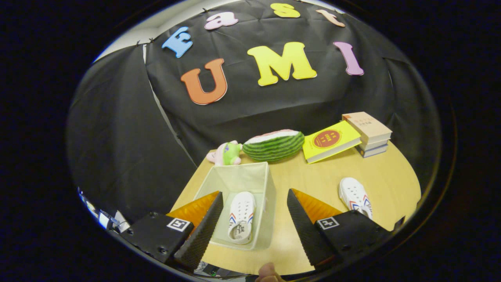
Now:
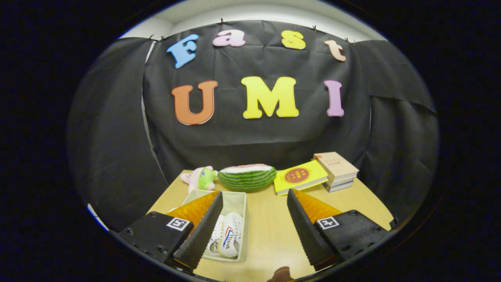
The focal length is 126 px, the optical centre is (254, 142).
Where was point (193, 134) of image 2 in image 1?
[212, 112]
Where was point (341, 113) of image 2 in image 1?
[361, 72]
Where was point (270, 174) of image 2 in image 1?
[297, 139]
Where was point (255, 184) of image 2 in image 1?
[282, 152]
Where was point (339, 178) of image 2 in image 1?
[373, 140]
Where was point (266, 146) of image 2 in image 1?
[290, 112]
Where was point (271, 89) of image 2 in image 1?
[280, 54]
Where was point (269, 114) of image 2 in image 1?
[285, 78]
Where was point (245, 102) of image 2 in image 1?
[257, 71]
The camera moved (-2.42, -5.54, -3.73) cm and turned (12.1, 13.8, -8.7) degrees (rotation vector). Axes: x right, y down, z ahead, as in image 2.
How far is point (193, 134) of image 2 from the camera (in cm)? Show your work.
In image 1: (212, 112)
Lens distortion: too large to triangulate
Estimated depth ≈ 74.2 cm
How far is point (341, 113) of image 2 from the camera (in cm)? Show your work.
In image 1: (361, 72)
Lens distortion: too large to triangulate
Estimated depth ≈ 74.6 cm
